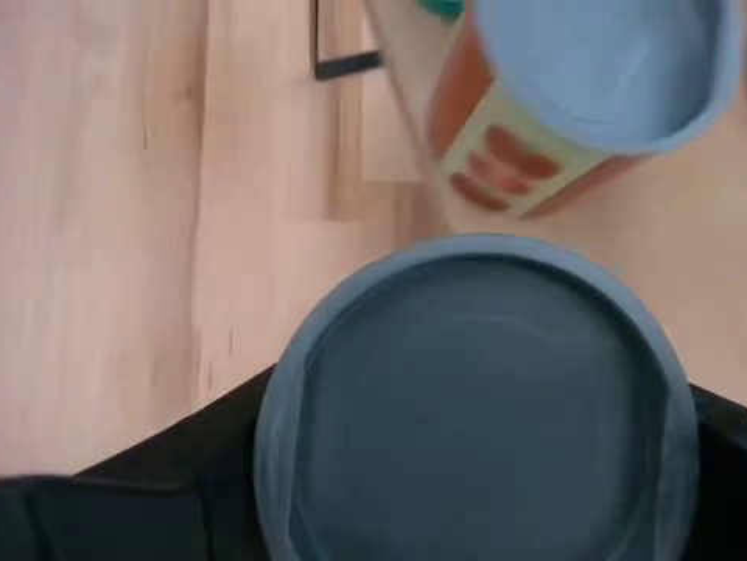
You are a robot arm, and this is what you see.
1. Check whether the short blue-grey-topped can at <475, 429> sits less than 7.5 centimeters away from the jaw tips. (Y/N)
Y.
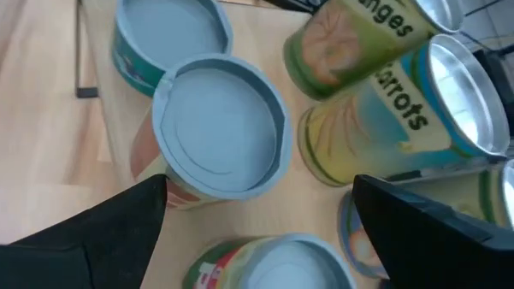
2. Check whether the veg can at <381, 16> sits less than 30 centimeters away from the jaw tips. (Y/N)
Y.
